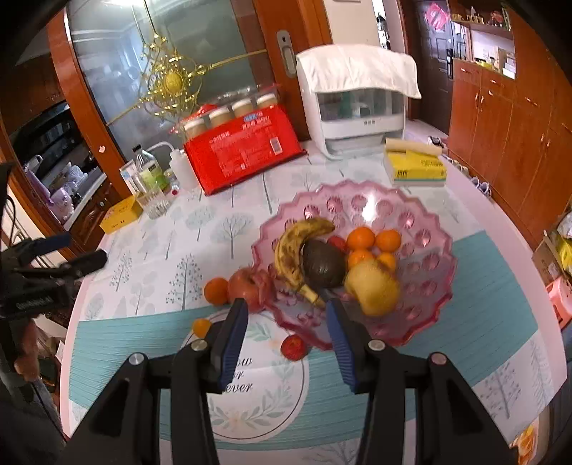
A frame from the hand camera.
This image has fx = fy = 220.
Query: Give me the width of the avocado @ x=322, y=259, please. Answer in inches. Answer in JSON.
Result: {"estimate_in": 2.3}
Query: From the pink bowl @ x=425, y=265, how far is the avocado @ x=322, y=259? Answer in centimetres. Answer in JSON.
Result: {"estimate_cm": 14.7}
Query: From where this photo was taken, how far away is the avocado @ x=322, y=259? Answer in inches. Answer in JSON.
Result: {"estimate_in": 11.2}
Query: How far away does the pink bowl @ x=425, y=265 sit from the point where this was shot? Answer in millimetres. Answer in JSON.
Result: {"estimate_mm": 256}
